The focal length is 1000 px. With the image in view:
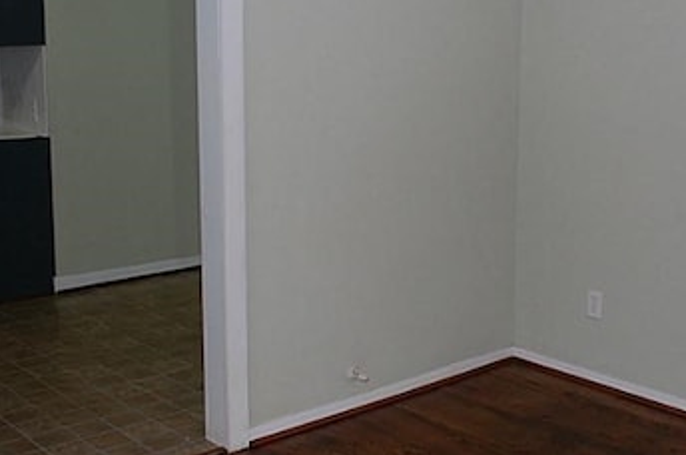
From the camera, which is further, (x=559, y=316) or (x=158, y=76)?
(x=158, y=76)

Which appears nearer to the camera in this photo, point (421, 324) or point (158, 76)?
point (421, 324)

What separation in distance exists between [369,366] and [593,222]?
1187 millimetres

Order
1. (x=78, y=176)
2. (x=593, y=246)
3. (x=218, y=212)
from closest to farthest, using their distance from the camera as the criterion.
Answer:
(x=218, y=212), (x=593, y=246), (x=78, y=176)

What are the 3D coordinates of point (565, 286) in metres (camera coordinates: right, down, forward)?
(1.03, 0.27, 4.57)

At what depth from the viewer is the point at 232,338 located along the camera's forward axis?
12.4 feet

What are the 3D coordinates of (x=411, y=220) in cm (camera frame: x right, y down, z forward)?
(30, -3, 431)

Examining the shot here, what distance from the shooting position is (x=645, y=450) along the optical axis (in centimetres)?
381

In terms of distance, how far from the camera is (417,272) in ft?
14.4

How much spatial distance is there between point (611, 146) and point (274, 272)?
158 cm

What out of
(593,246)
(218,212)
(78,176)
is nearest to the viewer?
(218,212)

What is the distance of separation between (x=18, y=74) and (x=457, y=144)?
10.0 ft

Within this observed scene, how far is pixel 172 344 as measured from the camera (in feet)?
16.7

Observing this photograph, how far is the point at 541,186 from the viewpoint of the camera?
461cm

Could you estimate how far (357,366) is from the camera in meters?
4.21

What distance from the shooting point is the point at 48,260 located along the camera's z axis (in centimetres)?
600

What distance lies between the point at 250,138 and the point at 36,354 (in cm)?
192

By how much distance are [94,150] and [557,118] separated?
2966 millimetres

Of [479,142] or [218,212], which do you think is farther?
[479,142]

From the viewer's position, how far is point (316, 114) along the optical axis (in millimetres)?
3894

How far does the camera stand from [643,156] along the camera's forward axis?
4.15 meters

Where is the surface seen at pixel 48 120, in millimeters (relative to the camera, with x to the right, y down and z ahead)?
(-1693, -618, 5945)

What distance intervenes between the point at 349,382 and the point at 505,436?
69 cm
